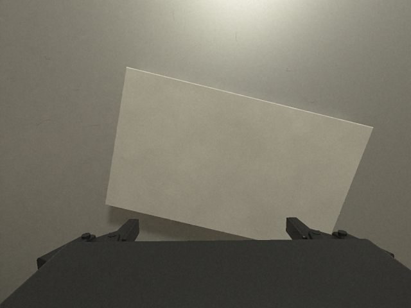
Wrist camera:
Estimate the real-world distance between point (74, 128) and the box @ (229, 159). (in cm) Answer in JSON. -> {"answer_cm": 16.8}
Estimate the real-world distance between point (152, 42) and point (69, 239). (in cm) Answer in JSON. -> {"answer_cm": 24.3}
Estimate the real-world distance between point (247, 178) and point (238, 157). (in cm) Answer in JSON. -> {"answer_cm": 2.3}
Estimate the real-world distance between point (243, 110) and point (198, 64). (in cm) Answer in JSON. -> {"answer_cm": 6.7}
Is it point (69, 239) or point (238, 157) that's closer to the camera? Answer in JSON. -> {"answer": "point (238, 157)"}
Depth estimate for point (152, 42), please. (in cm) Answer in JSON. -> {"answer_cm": 21.5}
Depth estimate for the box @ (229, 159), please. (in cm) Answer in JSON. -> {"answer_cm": 21.1}
